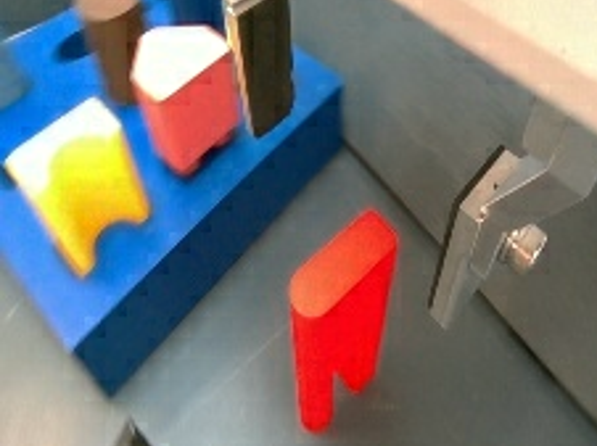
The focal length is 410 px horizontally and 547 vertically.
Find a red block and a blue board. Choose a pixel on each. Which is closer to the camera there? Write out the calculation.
Red block: pixel (339, 296), depth ~ 16.9 cm
Blue board: pixel (143, 281), depth ~ 23.4 cm
Depths: 16.9 < 23.4
Closer to the camera: red block
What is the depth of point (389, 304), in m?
0.286
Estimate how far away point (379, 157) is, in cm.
32.9
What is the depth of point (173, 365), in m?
0.263
